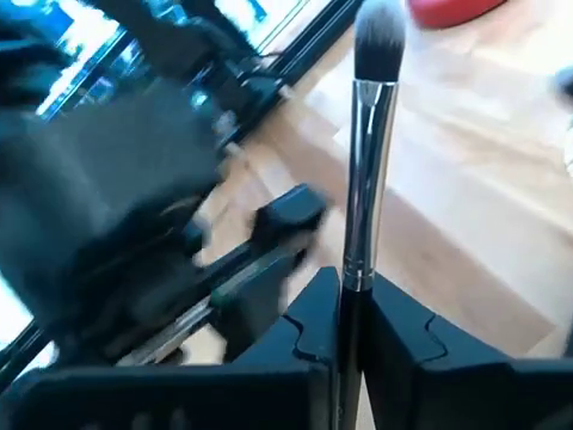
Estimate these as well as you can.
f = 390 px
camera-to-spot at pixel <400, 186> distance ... 29.9cm.
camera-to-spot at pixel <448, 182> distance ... 26.9cm.
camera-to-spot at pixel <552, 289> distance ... 18.7cm.
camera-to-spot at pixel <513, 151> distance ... 24.6cm.
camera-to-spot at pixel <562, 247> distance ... 19.4cm.
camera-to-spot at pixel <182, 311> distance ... 14.7cm.
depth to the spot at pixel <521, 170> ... 23.5cm.
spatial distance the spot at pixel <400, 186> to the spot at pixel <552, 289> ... 13.5cm.
